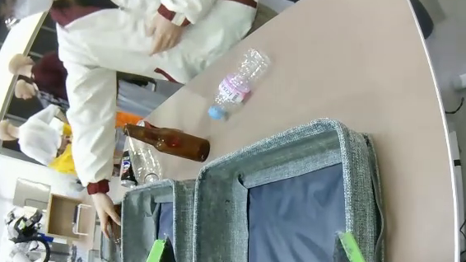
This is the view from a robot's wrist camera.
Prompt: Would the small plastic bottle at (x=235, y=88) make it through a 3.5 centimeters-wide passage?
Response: no

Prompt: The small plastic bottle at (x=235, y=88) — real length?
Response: 17.0 centimeters

